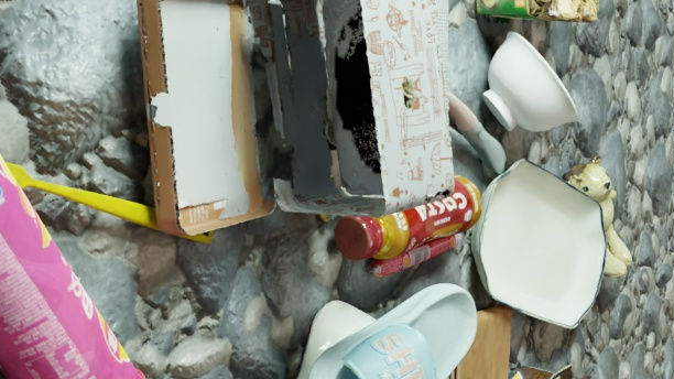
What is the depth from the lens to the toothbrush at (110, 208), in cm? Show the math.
Opposite edges: (12, 174), (212, 237)
Physical span parallel to the image plane ≈ 14.2 cm
Span in pixels = √((212 − 12)² + (237 − 174)²) = 210 px
Focal length ≈ 1010 px
Distance = focal length × physical span ÷ span in pixels = 1010 × 14.2 ÷ 210 = 68.3 cm
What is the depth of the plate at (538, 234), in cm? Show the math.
Opposite edges: (536, 164), (537, 319)
Physical span parallel to the image plane ≈ 17.7 cm
Span in pixels = √((537 − 536)² + (319 − 164)²) = 155 px
Distance = focal length × physical span ÷ span in pixels = 1010 × 17.7 ÷ 155 = 115.3 cm
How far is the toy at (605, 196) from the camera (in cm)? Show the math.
Opposite edges: (578, 164), (624, 275)
Physical span parallel to the image plane ≈ 15.1 cm
Span in pixels = √((624 − 578)² + (275 − 164)²) = 120 px
Distance = focal length × physical span ÷ span in pixels = 1010 × 15.1 ÷ 120 = 127.1 cm
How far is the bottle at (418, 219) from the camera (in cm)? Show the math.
Opposite edges: (337, 248), (481, 195)
Physical span parallel to the image plane ≈ 14.2 cm
Span in pixels = √((481 − 337)² + (248 − 195)²) = 153 px
Distance = focal length × physical span ÷ span in pixels = 1010 × 14.2 ÷ 153 = 93.7 cm
